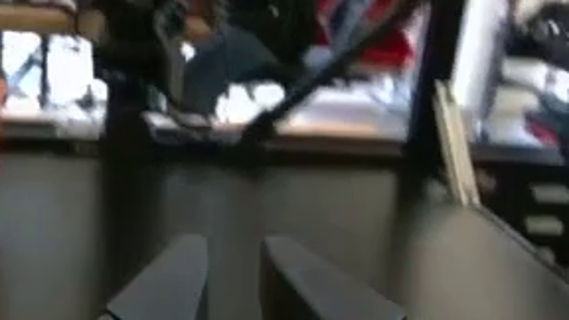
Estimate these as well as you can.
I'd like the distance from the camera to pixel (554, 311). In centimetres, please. approx. 49.2 centimetres
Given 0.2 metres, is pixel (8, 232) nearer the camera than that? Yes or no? no
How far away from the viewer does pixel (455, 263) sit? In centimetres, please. approx. 53.8 centimetres
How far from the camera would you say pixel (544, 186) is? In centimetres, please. approx. 84.0 centimetres
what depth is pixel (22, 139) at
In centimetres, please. approx. 67.2 centimetres
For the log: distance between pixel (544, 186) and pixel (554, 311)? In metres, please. approx. 0.377 metres
